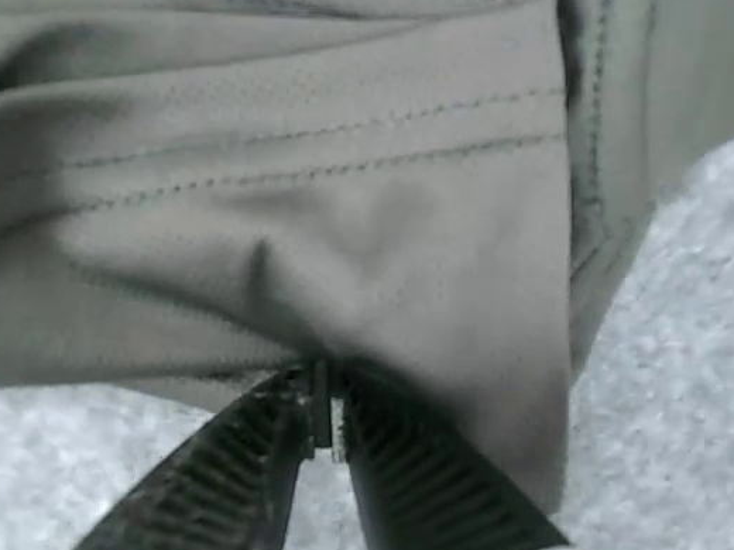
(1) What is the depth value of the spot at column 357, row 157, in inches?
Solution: 4.5
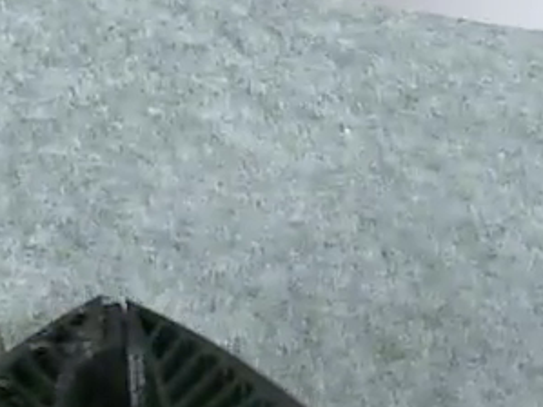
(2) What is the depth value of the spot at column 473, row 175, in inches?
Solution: 10.9
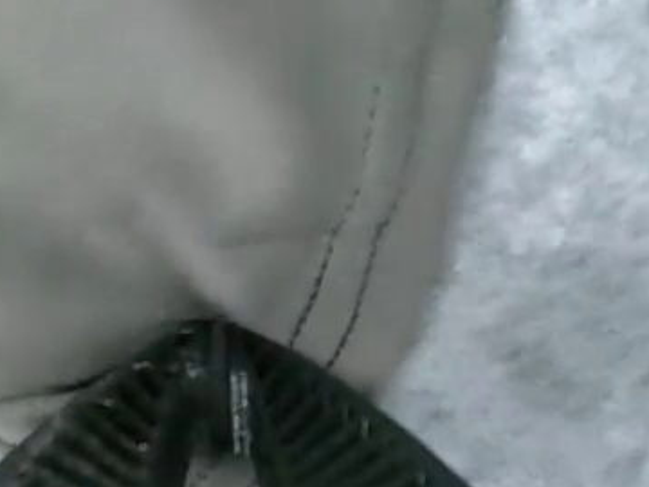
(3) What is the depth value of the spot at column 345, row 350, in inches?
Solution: 5.0
